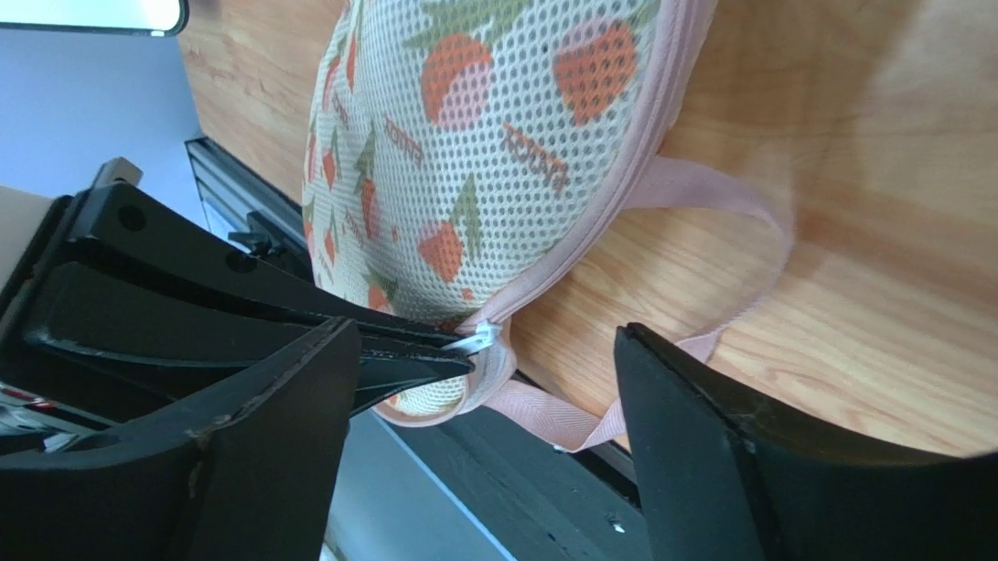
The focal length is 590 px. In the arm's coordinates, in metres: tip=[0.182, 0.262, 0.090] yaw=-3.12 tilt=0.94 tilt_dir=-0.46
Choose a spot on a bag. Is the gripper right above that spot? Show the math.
Bag: at (515, 43)
Going straight down, the gripper lands at: (675, 239)
Error right in the image: about -0.013 m
Error up in the image: about 0.065 m
Image right, in the arm's axes = (cos(yaw), sin(yaw)) = (cos(-3.12), sin(-3.12)) = (-1.000, -0.022)
Image up, in the arm's axes = (-sin(yaw), cos(yaw)) = (0.022, -1.000)
Move = error right * image right + error up * image up = -0.013 * (-1.000, -0.022) + 0.065 * (0.022, -1.000) = (0.014, -0.065) m
New position = tip + move = (0.182, 0.262) + (0.014, -0.065) = (0.196, 0.197) m
Length of the move = sqrt(0.014^2 + (-0.065)^2) = 0.066 m
Lined up (within 0.02 m)? 0.066 >= 0.02, so no
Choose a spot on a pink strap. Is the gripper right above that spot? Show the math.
Pink strap: at (681, 182)
Going straight down, the gripper lands at: (675, 239)
Error right in the image: about 0.008 m
Error up in the image: about 0.025 m
Image right, in the arm's axes = (cos(yaw), sin(yaw)) = (cos(-3.12), sin(-3.12)) = (-1.000, -0.022)
Image up, in the arm's axes = (-sin(yaw), cos(yaw)) = (0.022, -1.000)
Move = error right * image right + error up * image up = 0.008 * (-1.000, -0.022) + 0.025 * (0.022, -1.000) = (-0.007, -0.025) m
New position = tip + move = (0.182, 0.262) + (-0.007, -0.025) = (0.175, 0.237) m
Length of the move = sqrt((-0.007)^2 + (-0.025)^2) = 0.026 m
Lined up (within 0.02 m)? 0.026 >= 0.02, so no
